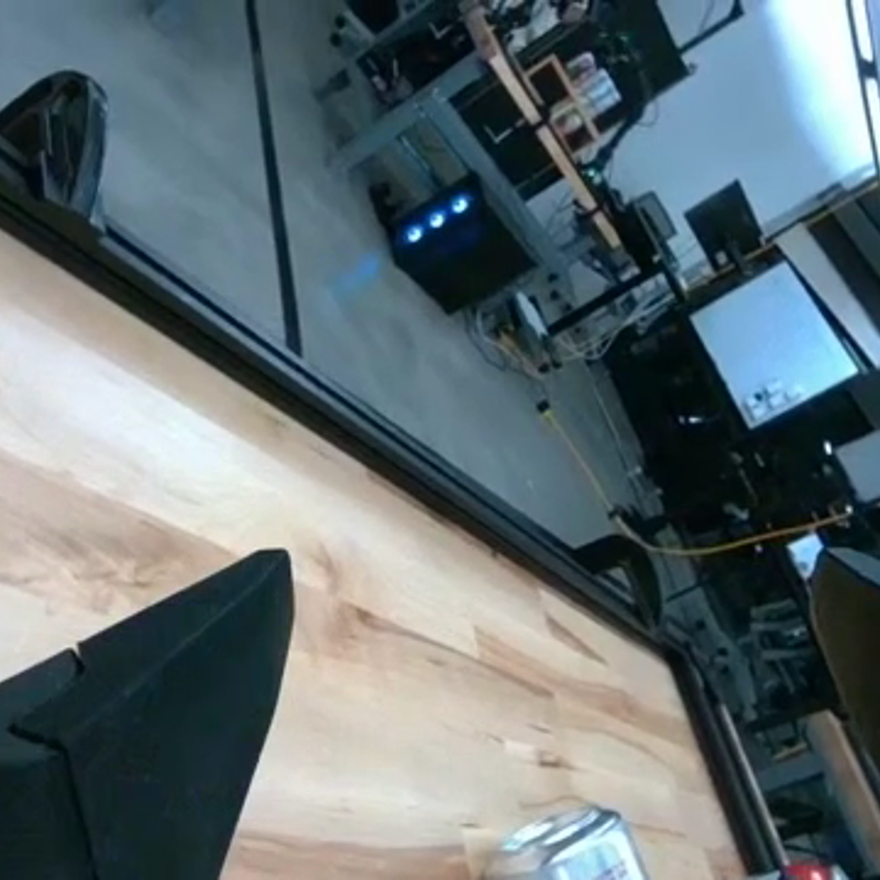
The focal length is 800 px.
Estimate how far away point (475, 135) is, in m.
2.599
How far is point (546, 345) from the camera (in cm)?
353.0
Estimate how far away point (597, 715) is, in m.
0.573
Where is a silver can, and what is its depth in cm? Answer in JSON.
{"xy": [575, 844], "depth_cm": 33.4}
